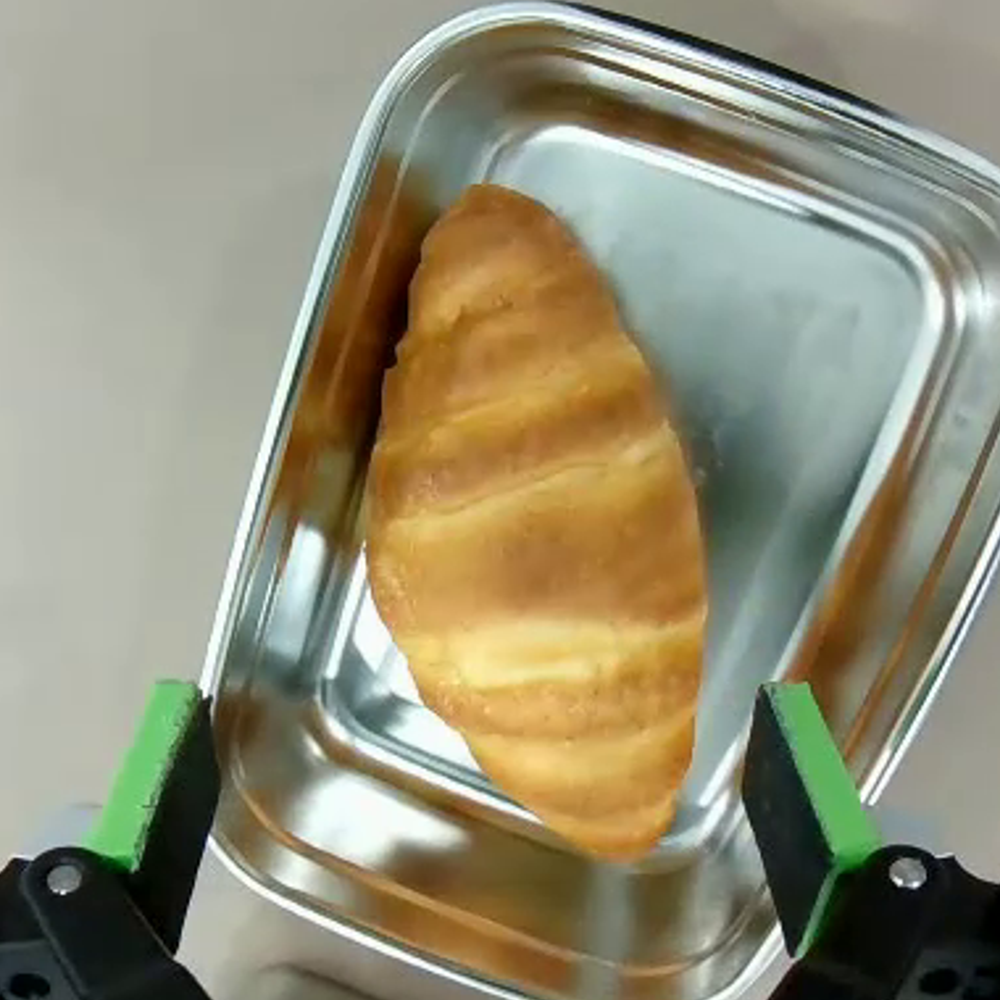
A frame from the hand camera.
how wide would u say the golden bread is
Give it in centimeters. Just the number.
6.5

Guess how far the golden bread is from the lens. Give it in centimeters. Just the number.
17.0

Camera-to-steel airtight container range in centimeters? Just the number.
18.0

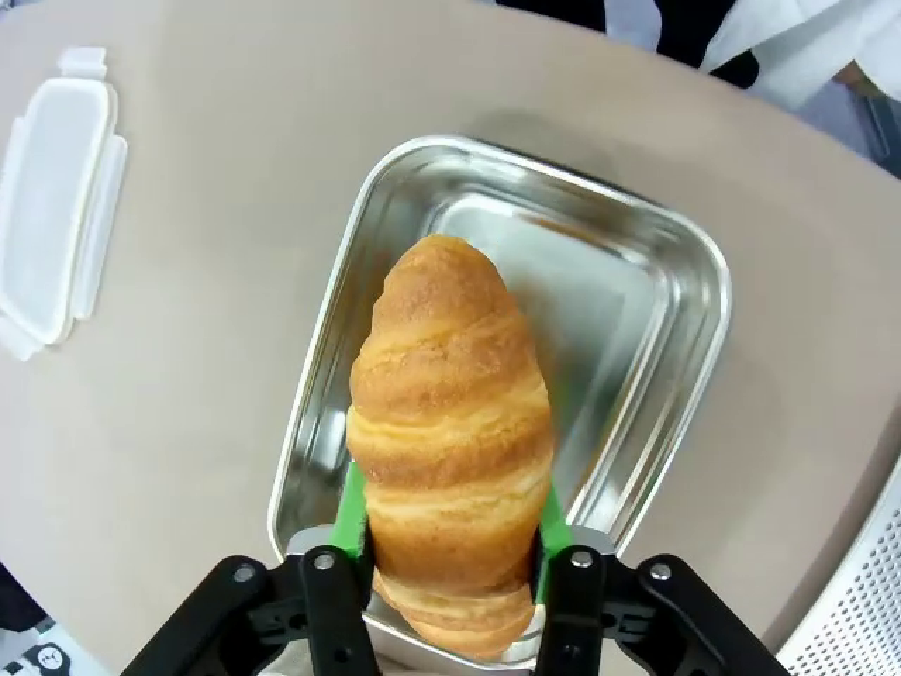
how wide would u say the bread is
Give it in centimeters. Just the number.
4.8

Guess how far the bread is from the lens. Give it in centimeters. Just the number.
10.8

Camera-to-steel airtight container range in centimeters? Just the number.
19.4

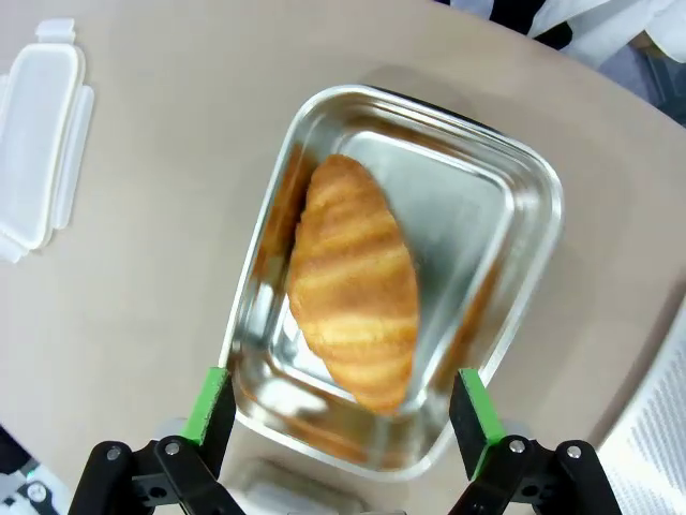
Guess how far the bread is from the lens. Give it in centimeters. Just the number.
18.3

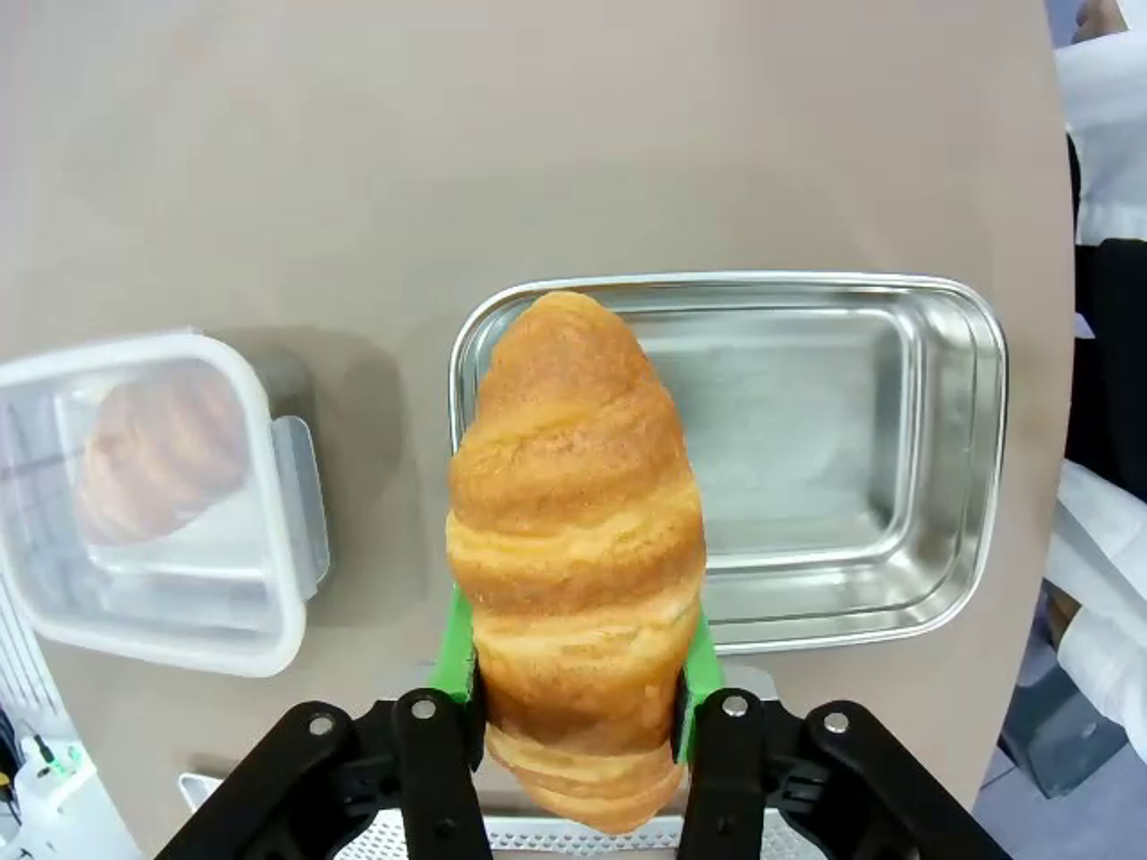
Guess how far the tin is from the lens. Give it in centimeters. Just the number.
25.0

